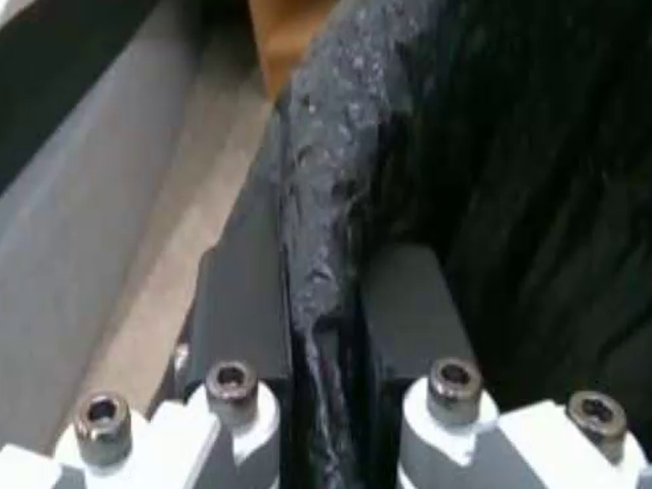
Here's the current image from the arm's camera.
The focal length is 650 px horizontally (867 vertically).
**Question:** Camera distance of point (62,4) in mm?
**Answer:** 691 millimetres

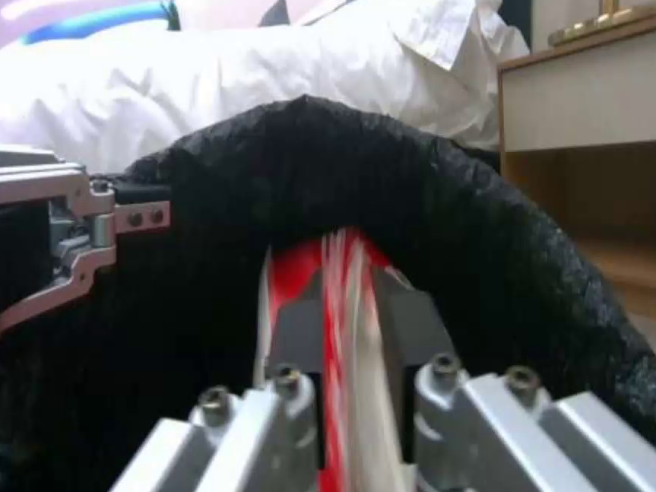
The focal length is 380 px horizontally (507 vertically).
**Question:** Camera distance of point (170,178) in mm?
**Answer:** 189 millimetres

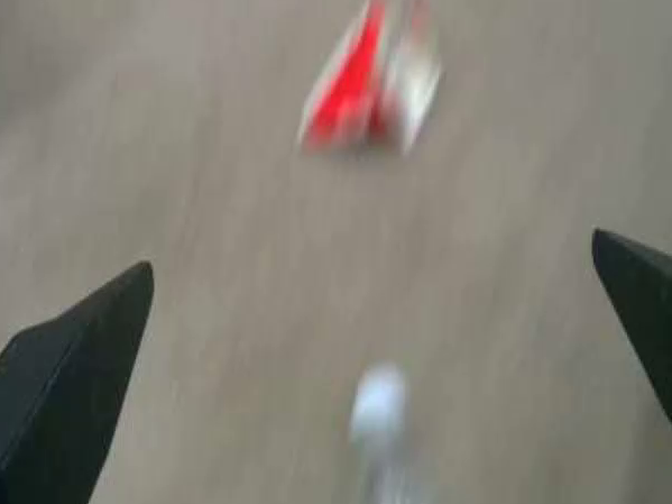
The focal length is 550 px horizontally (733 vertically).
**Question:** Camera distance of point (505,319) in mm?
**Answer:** 381 millimetres

